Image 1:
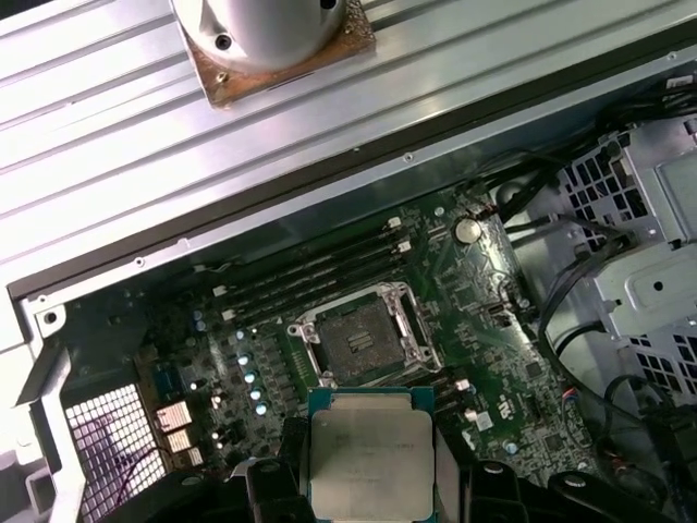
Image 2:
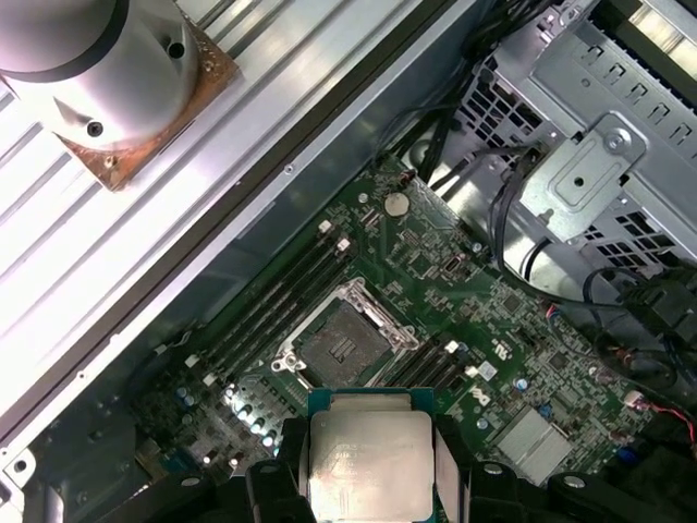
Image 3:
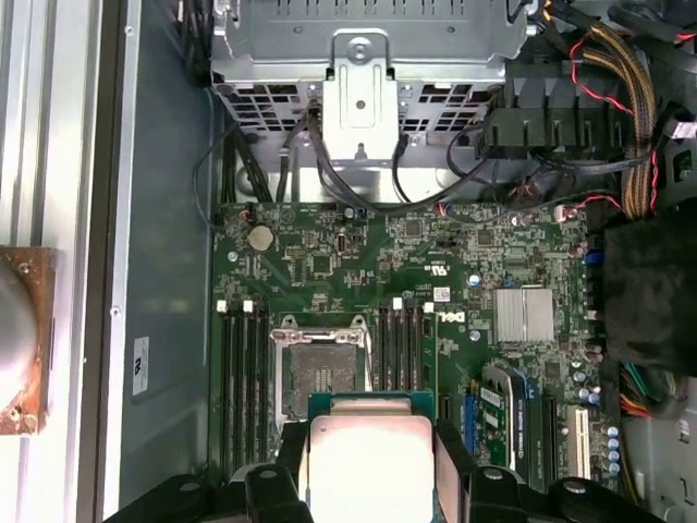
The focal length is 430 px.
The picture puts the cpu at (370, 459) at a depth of 0.146m.
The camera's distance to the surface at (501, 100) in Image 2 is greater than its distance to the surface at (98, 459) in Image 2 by 0.046m.
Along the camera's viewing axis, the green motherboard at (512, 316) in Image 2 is 0.348m out.
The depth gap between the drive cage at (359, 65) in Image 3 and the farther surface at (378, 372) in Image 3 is 0.061m.
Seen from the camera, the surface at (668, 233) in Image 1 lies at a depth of 0.270m.
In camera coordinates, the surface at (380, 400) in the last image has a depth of 0.160m.
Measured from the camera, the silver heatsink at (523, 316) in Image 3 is 0.335m away.
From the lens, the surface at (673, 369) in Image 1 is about 0.311m away.
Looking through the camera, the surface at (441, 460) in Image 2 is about 0.140m away.
